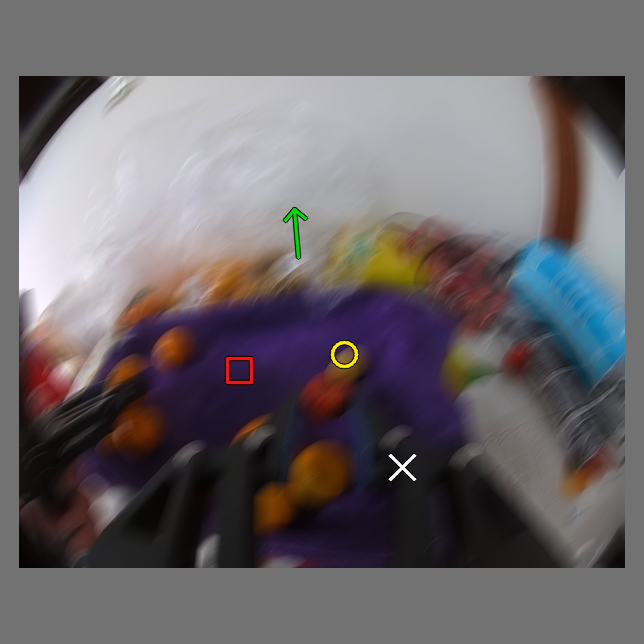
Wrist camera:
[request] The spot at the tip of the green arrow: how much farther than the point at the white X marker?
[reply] Looks like 13 centimeters.
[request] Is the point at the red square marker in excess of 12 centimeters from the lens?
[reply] yes
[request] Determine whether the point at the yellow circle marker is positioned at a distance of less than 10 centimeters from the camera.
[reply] no
